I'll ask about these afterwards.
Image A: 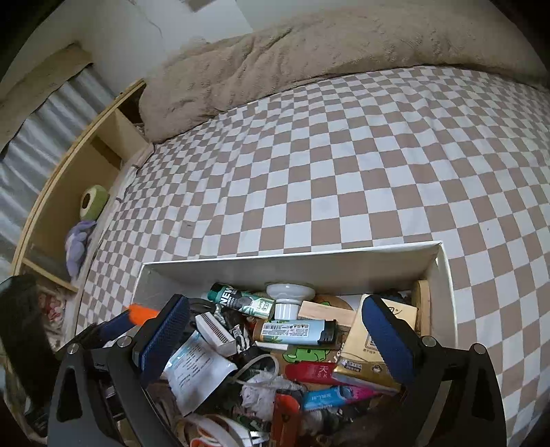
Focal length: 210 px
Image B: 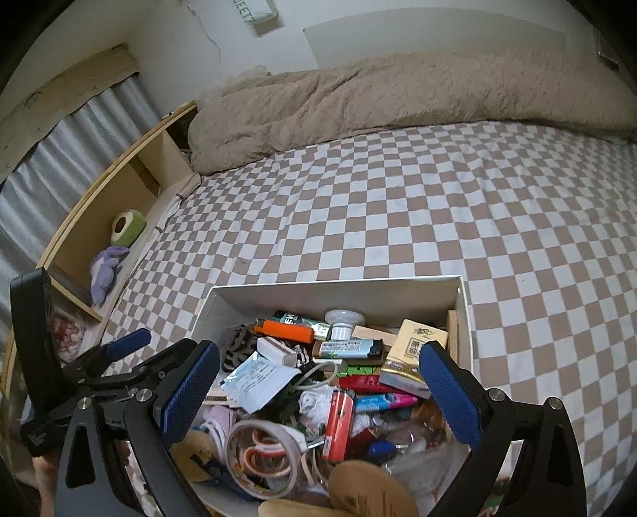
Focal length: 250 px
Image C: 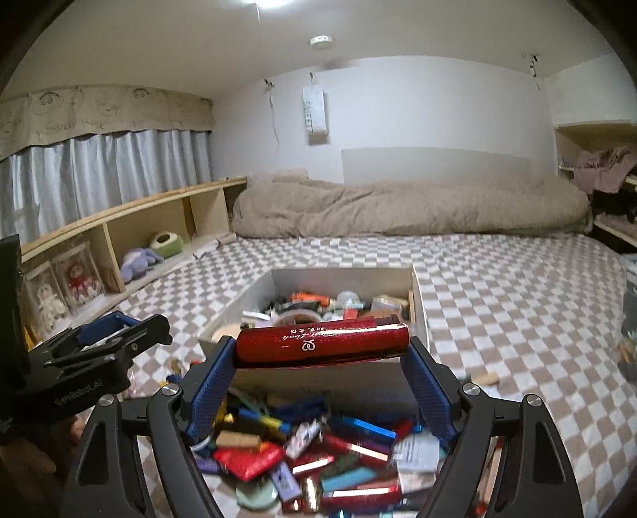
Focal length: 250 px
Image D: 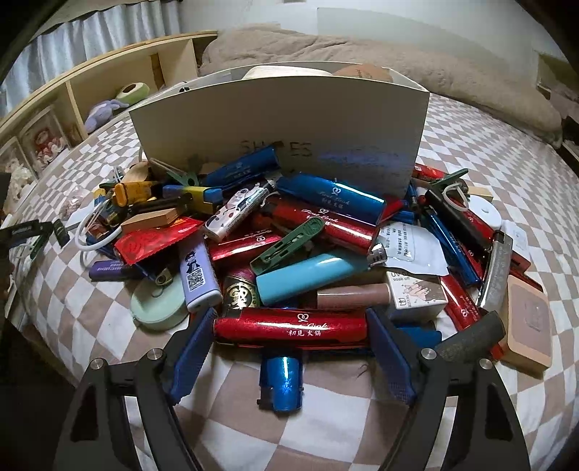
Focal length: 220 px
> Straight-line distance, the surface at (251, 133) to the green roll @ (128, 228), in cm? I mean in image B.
55.8
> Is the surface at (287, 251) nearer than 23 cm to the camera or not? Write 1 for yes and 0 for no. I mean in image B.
0
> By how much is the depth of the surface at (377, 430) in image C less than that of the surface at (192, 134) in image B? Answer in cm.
55.4
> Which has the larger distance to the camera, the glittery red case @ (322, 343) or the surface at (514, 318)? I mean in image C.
surface at (514, 318)
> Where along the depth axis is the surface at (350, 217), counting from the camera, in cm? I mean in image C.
109.0
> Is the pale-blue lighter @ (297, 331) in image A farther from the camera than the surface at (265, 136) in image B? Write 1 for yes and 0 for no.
0
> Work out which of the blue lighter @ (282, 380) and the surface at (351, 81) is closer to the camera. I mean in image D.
blue lighter @ (282, 380)
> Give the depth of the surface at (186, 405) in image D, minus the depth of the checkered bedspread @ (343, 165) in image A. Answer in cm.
-22.1
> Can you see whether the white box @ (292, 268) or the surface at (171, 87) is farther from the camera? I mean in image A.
surface at (171, 87)
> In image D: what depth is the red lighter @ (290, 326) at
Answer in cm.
10.5
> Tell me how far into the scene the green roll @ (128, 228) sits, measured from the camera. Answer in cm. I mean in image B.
67.8
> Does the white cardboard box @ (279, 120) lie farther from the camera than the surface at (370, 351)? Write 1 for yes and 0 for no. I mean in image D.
1
